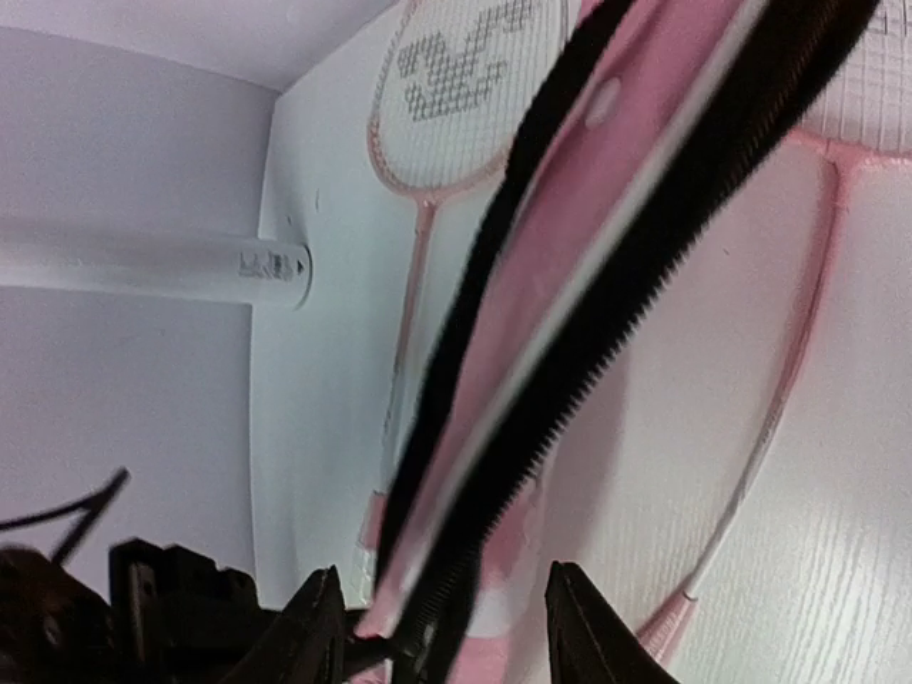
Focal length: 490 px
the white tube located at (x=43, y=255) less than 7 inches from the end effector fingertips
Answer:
No.
